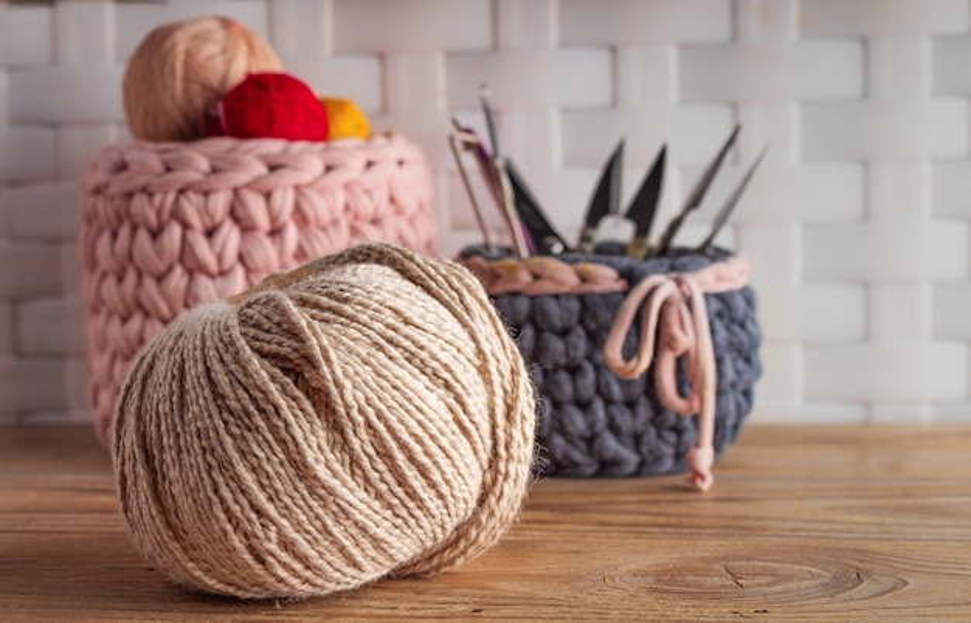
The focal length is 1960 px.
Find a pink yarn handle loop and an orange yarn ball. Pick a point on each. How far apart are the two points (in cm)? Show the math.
Pink yarn handle loop: pixel (675, 341), depth ≈ 69.5 cm
Orange yarn ball: pixel (188, 75), depth ≈ 72.5 cm
Difference across the image ≈ 20.3 cm
Depth difference = 72.5 - 69.5 = 3.0 cm
Distance = sqrt(difference across the image^2 + depth difference^2) = sqrt(20.3^2 + 3.0^2) = 20.5 cm
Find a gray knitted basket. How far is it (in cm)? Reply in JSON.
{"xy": [615, 402], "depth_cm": 70.7}
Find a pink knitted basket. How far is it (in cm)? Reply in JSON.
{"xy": [227, 228], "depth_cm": 70.7}
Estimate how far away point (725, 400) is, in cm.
71.7
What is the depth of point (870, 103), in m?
0.812
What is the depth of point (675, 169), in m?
0.820
